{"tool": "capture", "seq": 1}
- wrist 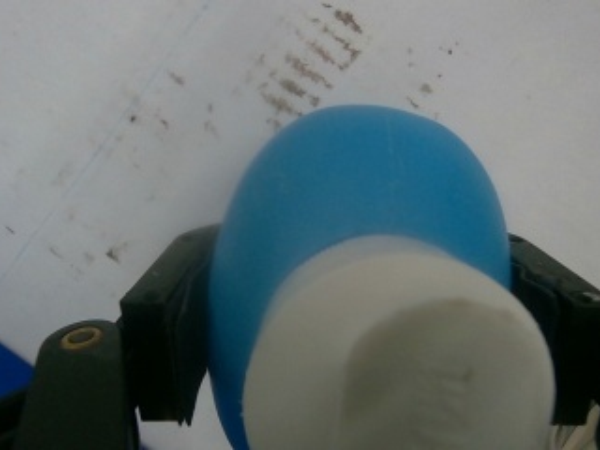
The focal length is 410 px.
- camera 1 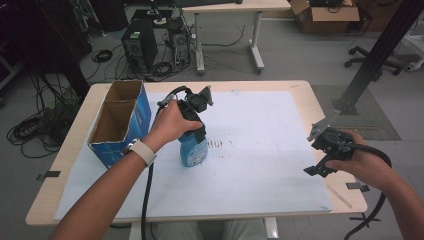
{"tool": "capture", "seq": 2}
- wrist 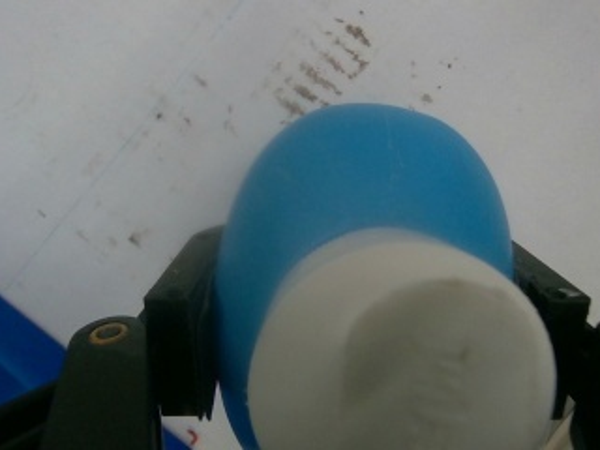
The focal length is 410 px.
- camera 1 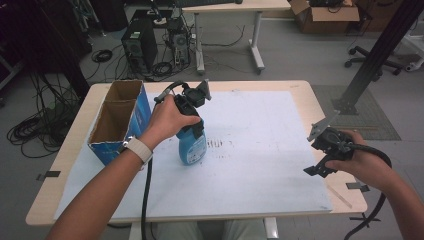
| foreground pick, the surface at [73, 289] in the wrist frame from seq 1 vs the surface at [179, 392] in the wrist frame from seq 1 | The surface at [179, 392] in the wrist frame from seq 1. |
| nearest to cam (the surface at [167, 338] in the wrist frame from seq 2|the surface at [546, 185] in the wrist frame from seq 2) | The surface at [167, 338] in the wrist frame from seq 2. |
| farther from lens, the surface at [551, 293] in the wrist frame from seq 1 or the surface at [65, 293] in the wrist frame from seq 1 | The surface at [65, 293] in the wrist frame from seq 1. |
